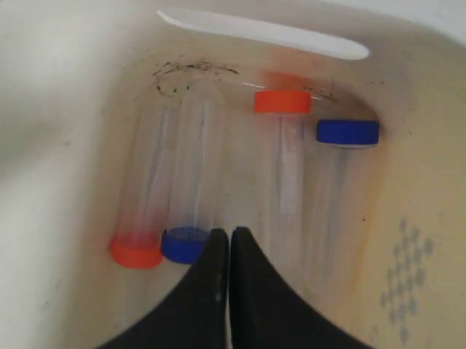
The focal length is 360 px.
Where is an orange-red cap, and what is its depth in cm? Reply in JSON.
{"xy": [269, 101], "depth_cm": 22.1}
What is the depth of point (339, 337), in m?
0.062
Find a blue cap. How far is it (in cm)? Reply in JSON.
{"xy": [183, 243], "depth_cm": 25.1}
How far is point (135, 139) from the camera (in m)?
0.258
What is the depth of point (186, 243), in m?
0.251
